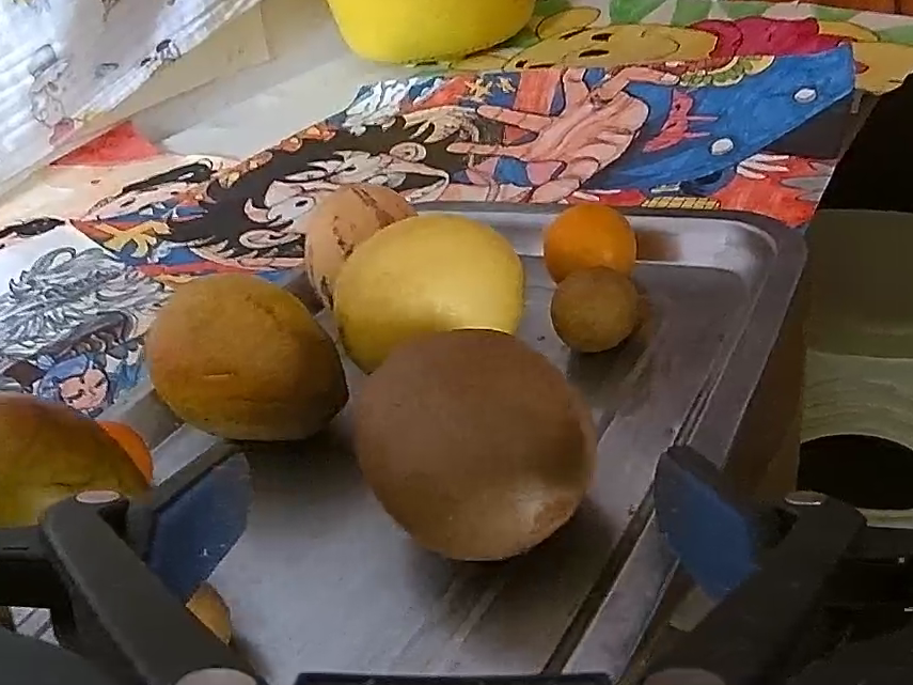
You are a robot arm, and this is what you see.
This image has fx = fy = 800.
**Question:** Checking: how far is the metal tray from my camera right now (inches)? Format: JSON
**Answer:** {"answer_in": 7.5}

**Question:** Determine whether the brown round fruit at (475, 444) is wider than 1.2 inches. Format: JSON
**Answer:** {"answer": true}

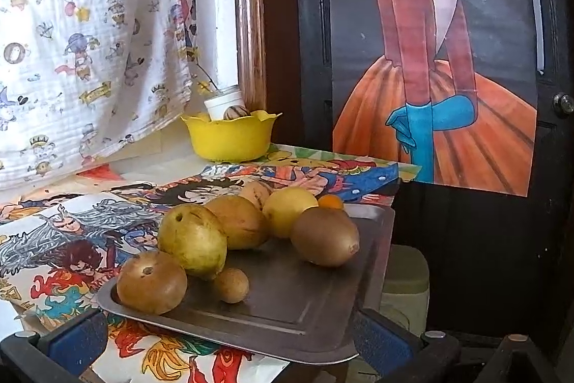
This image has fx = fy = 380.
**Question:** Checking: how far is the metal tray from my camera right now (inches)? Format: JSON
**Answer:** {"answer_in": 10.2}

